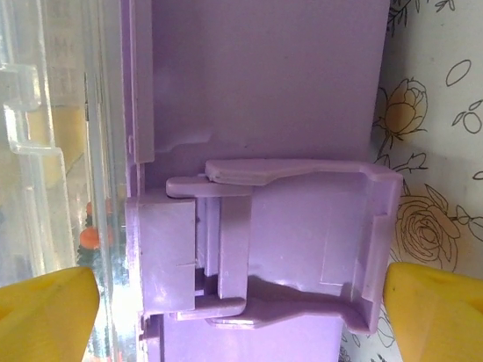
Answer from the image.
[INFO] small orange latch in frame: No.
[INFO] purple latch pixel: (278,239)
